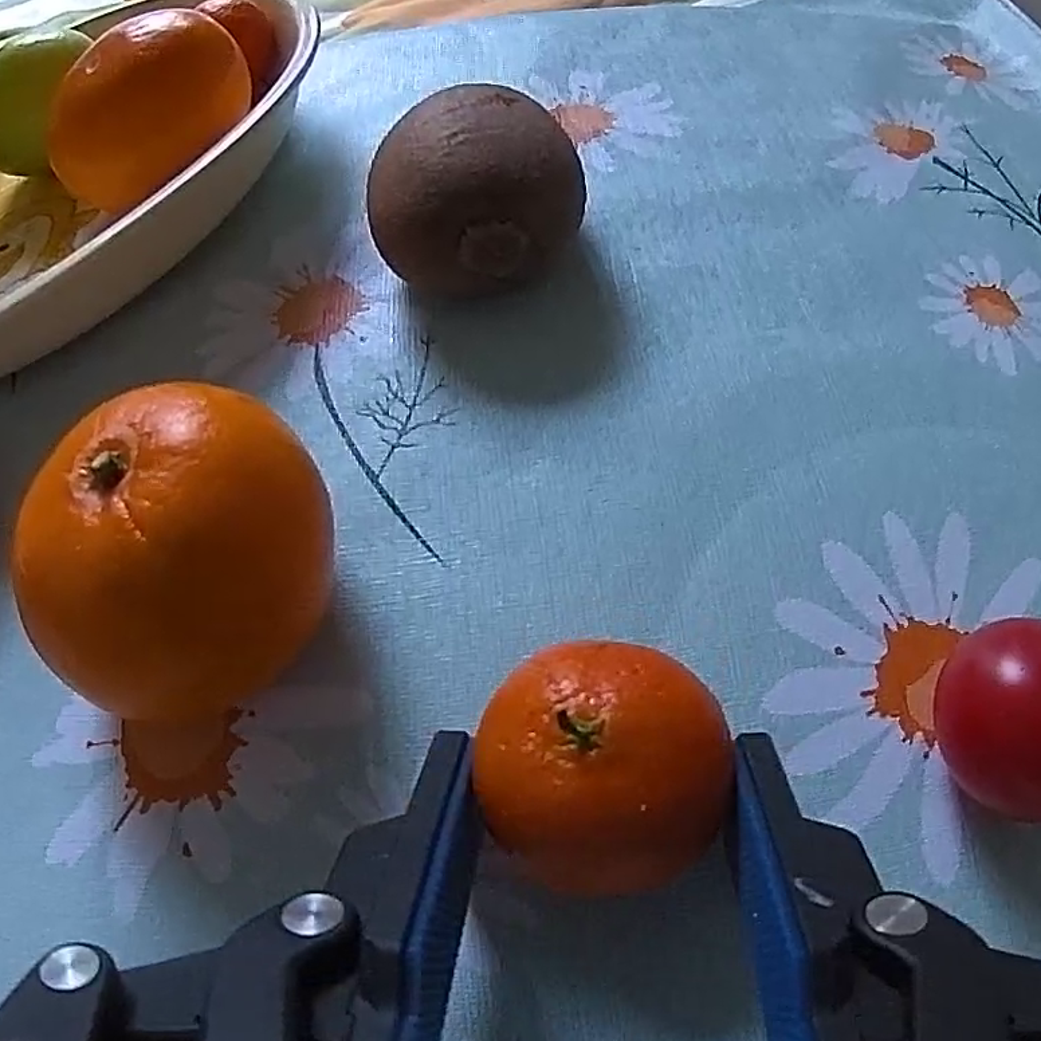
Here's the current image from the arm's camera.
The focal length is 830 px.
Q1. how wide would u say the small mandarin is
(Unit: centimeters) Roughly is fine. Number only.
A1. 3

Q2. Depth reading at the small mandarin (centimeters)? Roughly is fine. Number only.
A2. 10

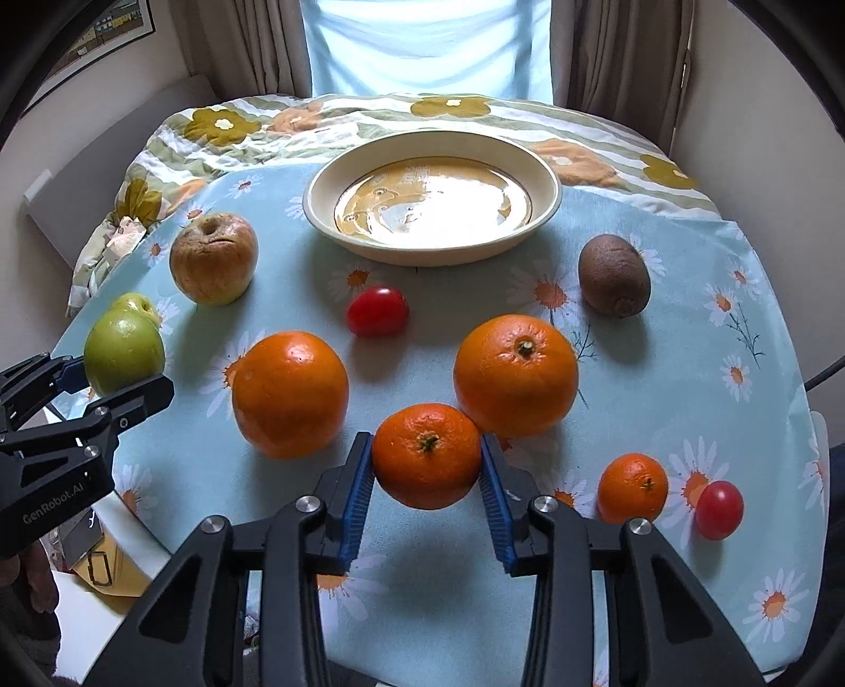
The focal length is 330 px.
Q3. Depth reading at the small mandarin (centimeters)? Roughly is fine. Number only.
A3. 10

